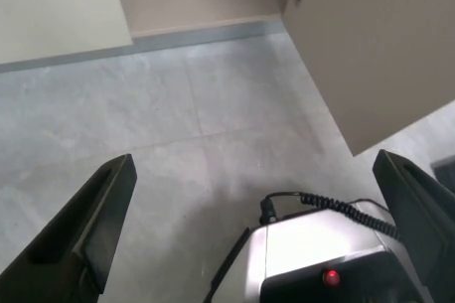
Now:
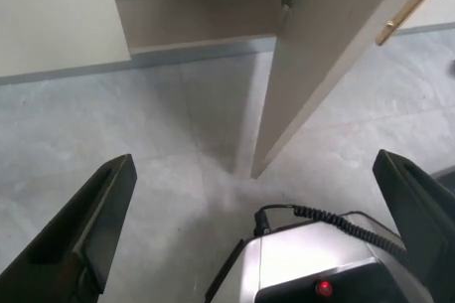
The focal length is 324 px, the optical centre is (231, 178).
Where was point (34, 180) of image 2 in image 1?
[38, 168]
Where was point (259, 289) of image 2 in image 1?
[265, 278]
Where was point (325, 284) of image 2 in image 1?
[332, 273]
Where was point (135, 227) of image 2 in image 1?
[140, 215]
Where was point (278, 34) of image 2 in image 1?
[282, 16]
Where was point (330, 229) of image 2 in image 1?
[338, 217]
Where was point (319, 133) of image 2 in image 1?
[327, 118]
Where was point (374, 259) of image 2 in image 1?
[382, 248]
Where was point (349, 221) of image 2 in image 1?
[357, 208]
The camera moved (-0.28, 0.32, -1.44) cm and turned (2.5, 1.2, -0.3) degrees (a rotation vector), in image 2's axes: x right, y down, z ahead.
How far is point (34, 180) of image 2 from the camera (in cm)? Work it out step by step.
In image 1: (38, 168)
Lens distortion: small
Corrected for the turn = (38, 168) rotated by (-2.5, -1.2, 0.3) degrees = (29, 181)
Parallax in x = 29 - 34 = -5 px, too small to triangulate
Depth ≈ 78.8 cm
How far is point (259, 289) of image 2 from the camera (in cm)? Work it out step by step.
In image 1: (265, 278)
Lens distortion: small
Corrected for the turn = (265, 278) rotated by (-2.5, -1.2, 0.3) degrees = (258, 294)
Parallax in y = 294 - 289 = 5 px, too small to triangulate
Depth ≈ 56.0 cm
